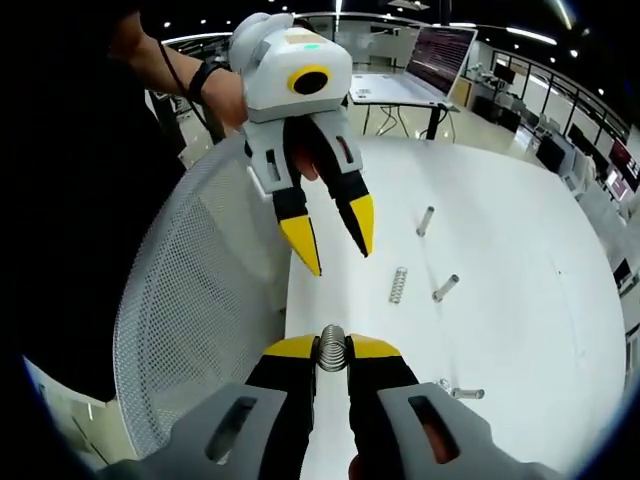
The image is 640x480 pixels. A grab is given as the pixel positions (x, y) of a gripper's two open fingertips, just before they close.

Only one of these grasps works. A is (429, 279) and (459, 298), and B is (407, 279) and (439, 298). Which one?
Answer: A

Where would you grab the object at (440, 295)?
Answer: [[444, 278], [446, 300]]

